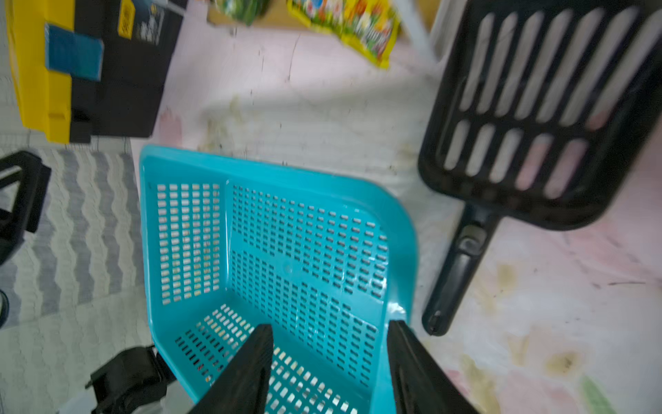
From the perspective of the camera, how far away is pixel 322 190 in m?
0.133

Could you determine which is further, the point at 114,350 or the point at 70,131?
the point at 114,350

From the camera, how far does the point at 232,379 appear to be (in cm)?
6.5

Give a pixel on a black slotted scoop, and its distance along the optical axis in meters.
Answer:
(537, 107), 0.147 meters

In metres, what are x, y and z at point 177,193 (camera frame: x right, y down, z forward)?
(-0.206, -0.012, 0.317)

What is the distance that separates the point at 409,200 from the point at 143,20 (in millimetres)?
492

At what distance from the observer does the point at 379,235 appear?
0.719 ft

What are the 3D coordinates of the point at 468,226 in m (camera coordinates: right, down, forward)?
(0.099, 0.015, 0.163)

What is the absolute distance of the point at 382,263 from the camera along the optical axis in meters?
0.221

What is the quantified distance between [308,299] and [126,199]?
0.672m

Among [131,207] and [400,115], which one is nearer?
[400,115]

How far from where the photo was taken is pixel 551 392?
0.526 ft

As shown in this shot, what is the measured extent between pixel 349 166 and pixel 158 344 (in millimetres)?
333

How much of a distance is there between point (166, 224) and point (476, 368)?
37.4 cm

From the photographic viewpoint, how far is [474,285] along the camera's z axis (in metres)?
0.182

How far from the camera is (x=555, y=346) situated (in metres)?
0.157

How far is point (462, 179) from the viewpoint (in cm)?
17.5

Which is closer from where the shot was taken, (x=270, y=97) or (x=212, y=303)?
(x=270, y=97)
